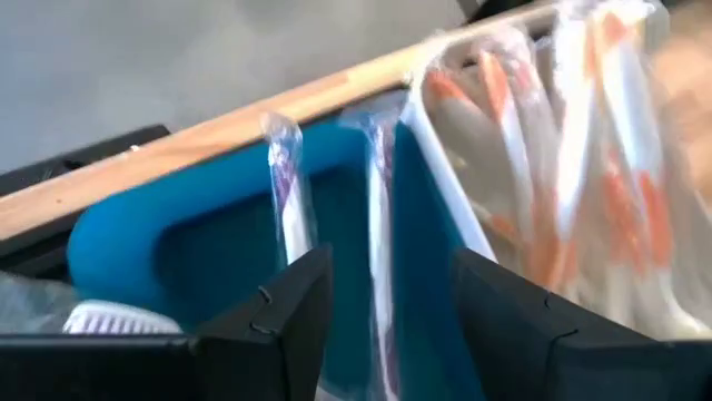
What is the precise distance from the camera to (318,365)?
87 millimetres

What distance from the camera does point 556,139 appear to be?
0.148m

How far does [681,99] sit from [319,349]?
33.1 centimetres

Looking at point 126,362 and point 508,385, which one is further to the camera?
point 508,385

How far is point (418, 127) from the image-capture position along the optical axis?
13.3 cm

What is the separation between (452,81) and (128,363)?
0.437 ft

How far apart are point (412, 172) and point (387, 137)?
0.019m

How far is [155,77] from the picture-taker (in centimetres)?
60.8

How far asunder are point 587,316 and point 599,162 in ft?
0.400

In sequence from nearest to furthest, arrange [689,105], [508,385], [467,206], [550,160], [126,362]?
[126,362] < [508,385] < [467,206] < [550,160] < [689,105]

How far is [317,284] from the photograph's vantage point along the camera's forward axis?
83 millimetres

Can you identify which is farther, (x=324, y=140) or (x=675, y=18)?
(x=675, y=18)

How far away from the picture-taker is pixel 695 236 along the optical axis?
0.180m

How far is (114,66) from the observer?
0.597m

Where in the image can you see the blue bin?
(200,235)

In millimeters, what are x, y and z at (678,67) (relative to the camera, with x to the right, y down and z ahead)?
(246, -105, 274)

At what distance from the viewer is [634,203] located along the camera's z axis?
16.4cm

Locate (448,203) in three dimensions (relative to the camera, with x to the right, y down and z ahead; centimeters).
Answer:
(3.3, 0.0, 13.0)
